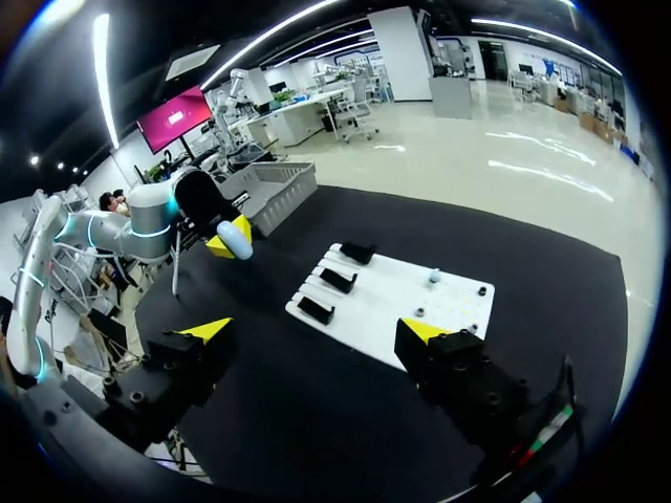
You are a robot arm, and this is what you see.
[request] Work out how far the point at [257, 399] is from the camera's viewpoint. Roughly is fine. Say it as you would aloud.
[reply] twenty-five centimetres
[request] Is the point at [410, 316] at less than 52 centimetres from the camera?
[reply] yes
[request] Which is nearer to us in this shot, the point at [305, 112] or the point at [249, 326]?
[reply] the point at [249, 326]
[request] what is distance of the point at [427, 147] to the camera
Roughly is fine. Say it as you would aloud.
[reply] two hundred twenty-seven centimetres
